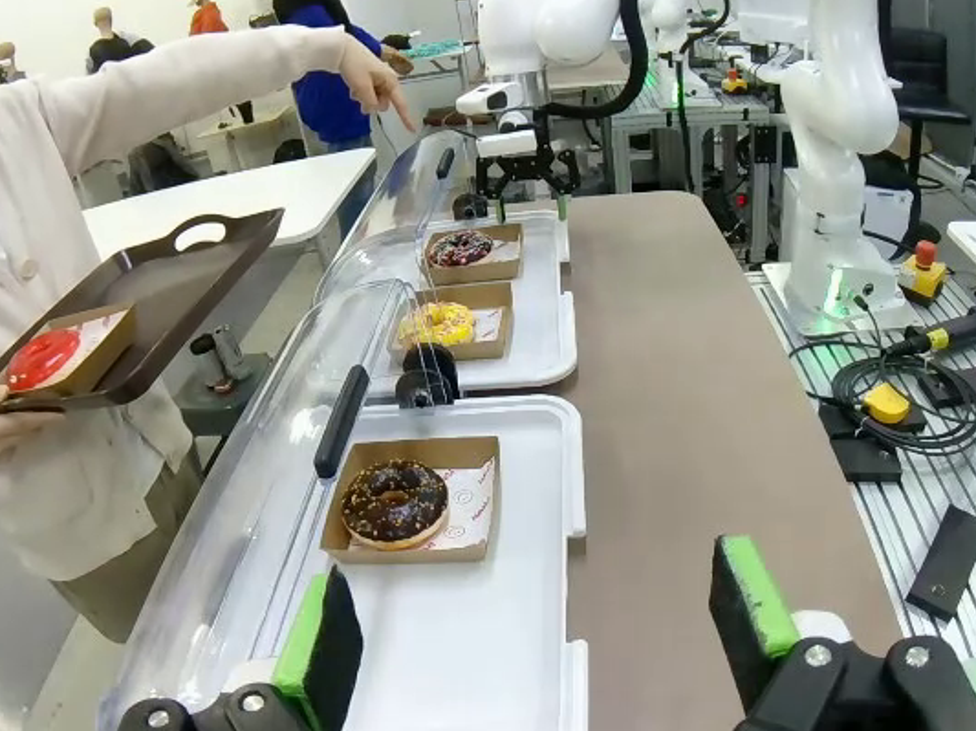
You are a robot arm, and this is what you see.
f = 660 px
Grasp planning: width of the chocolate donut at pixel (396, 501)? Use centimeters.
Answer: 9.2 cm
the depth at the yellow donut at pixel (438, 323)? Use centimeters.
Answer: 78.1 cm
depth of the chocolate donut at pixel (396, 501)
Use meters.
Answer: 0.557 m
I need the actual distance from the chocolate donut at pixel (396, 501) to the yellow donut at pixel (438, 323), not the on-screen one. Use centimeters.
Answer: 28.1 cm
